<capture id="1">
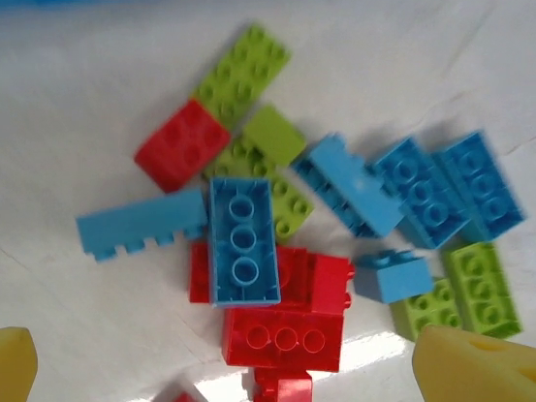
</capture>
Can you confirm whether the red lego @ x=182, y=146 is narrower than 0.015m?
No
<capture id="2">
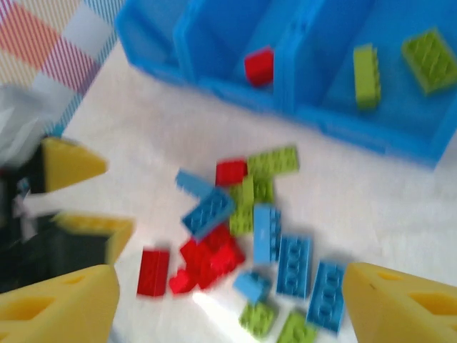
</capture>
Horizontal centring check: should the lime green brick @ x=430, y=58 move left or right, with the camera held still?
Left
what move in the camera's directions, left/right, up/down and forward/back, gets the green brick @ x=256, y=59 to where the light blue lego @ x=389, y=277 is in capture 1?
Right 0.071m, then down 0.127m, then back 0.019m
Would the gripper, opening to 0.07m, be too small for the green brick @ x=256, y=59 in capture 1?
No
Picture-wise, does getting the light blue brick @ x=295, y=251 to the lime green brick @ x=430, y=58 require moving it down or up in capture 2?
Up
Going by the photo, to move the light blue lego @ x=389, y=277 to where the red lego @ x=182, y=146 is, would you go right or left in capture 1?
Left
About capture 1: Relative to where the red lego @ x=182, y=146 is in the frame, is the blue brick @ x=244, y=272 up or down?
Down
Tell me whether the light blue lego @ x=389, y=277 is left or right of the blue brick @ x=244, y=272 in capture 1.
Right
